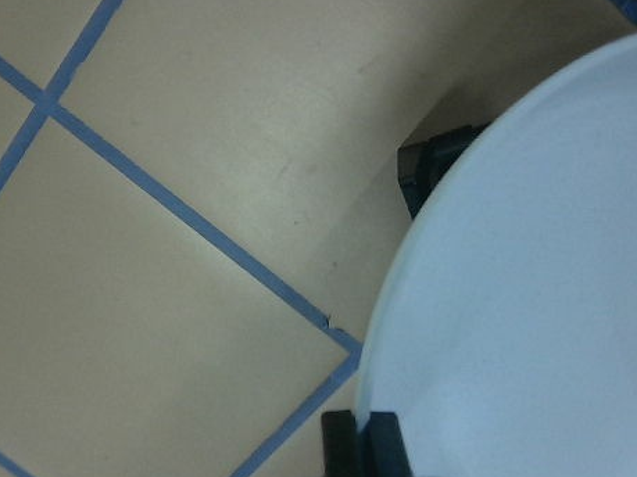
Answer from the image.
Query: Note to self: check how much farther point (17, 93) is from the camera than point (602, 176).
Result: 186 millimetres
Query: Guess how far point (70, 3) is from the lens.
Result: 357 millimetres
Query: I'm wondering how far point (17, 93) is from point (46, 203).
Result: 68 millimetres
Query: Quick one: depth of point (611, 269)?
Result: 204 millimetres
Query: the depth at point (423, 88)?
Result: 348 millimetres
Query: What's the camera depth reading for point (504, 221)?
Result: 186 millimetres
Query: please estimate depth for point (46, 203)
Result: 398 millimetres
